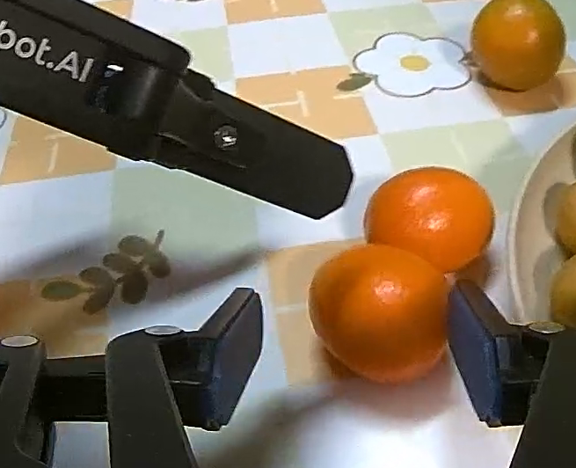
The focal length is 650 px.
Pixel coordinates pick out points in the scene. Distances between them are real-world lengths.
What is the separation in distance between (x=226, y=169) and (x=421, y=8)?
0.25 metres

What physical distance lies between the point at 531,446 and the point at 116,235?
199mm

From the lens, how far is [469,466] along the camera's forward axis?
0.554 feet

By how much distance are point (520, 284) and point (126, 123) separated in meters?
0.12

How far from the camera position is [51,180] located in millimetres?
268

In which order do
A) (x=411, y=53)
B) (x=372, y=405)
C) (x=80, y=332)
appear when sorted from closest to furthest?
1. (x=372, y=405)
2. (x=80, y=332)
3. (x=411, y=53)

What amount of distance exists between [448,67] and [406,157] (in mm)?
71

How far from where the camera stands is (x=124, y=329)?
213 millimetres

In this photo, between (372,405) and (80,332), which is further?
(80,332)

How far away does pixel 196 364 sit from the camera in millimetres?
104

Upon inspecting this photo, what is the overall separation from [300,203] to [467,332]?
0.05 meters

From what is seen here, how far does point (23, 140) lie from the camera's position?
0.29 meters

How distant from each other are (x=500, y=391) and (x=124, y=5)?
0.35m

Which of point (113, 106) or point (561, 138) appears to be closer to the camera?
point (113, 106)

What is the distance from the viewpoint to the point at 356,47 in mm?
321

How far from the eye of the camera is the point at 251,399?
0.19 meters

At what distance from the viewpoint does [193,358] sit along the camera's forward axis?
10.4cm

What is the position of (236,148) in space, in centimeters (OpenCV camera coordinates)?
(-1.1, -1.7, 13.5)

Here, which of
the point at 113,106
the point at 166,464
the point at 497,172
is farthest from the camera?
the point at 497,172

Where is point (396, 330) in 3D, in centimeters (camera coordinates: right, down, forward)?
(2.5, 2.2, 15.0)

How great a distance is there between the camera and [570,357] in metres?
0.09

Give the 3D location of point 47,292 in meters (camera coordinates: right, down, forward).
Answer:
(-0.086, 0.023, 0.226)

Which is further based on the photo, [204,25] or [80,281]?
[204,25]
